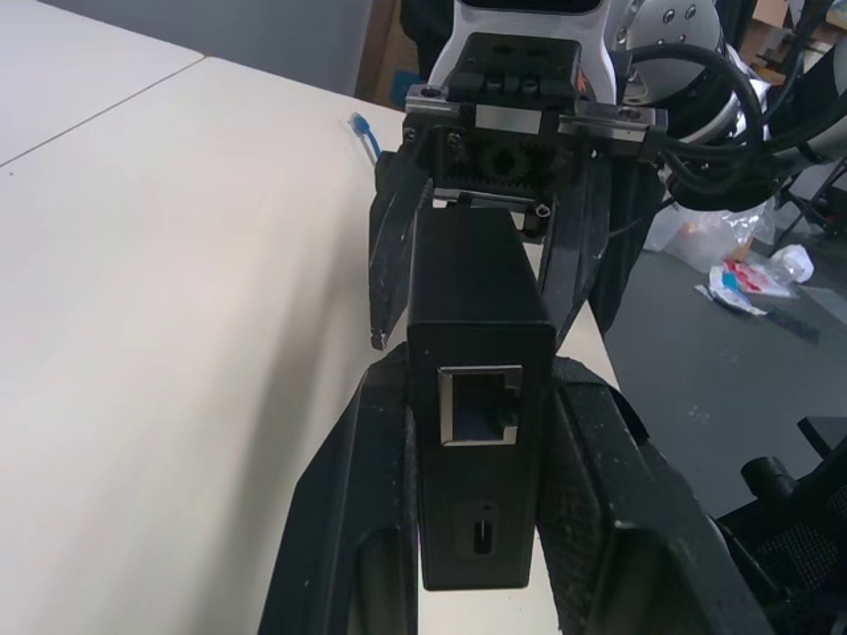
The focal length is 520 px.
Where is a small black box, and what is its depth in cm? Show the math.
Position in the image: (481, 330)
Endpoints: (410, 397), (547, 397)
Apparent size = 547 - 410 = 137 px
Real size ≈ 1.9 cm
Distance = focal length * real size / apparent size = 520 * 1.9 / 137 = 7.2 cm
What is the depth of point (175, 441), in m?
0.195
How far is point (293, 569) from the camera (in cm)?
5.7
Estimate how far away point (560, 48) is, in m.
0.150
